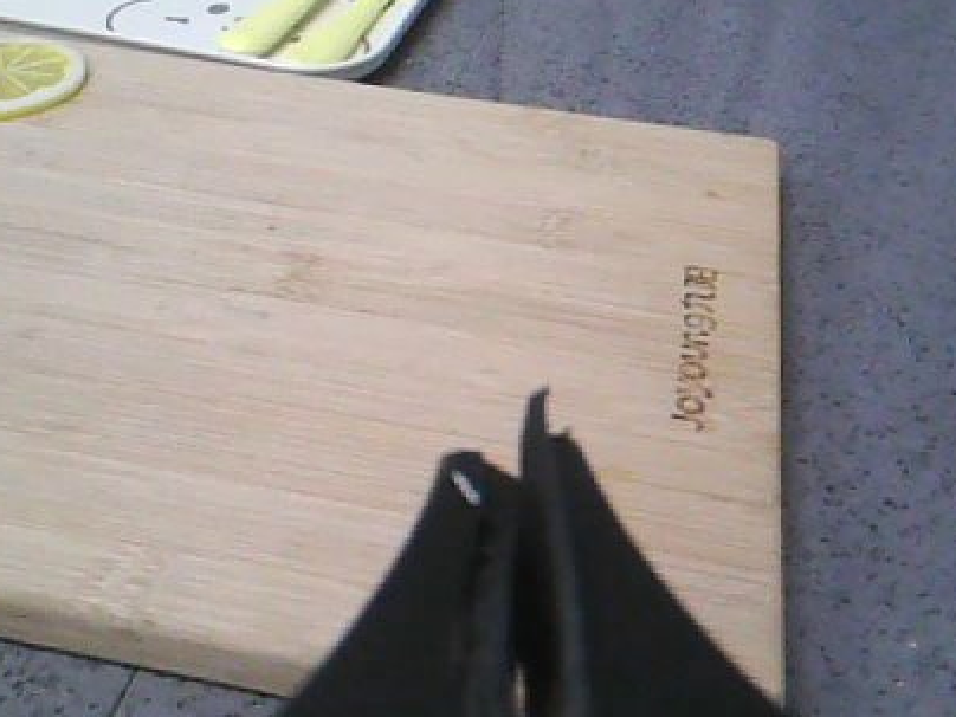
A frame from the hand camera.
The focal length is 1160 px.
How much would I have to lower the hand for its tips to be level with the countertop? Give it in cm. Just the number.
14.2

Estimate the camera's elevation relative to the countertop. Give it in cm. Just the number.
23.6

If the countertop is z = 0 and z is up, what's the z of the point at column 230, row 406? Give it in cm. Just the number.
1.6

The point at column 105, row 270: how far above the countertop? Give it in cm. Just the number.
1.6

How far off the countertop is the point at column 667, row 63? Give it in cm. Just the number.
0.0

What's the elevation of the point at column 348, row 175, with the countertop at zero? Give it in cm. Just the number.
1.7

